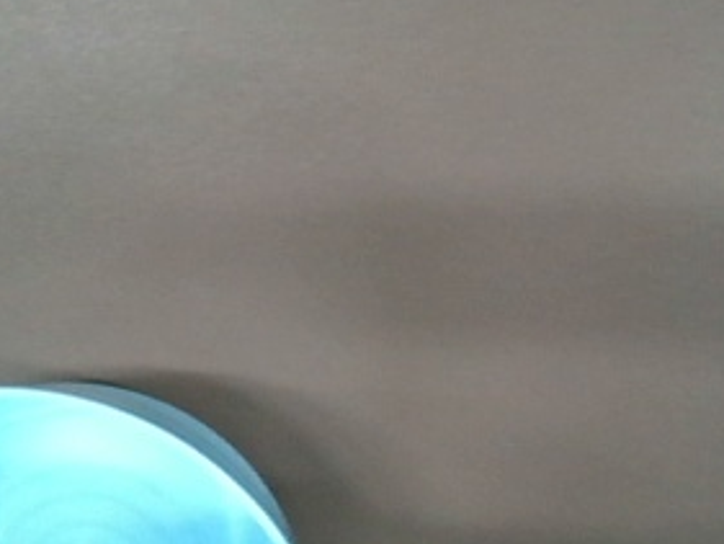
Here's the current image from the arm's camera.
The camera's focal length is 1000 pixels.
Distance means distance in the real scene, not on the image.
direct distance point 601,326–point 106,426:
0.111 m
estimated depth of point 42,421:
0.214 m
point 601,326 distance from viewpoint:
0.222 m
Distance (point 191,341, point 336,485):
0.047 m
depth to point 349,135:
0.216 m
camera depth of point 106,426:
0.215 m
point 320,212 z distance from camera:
0.219 m
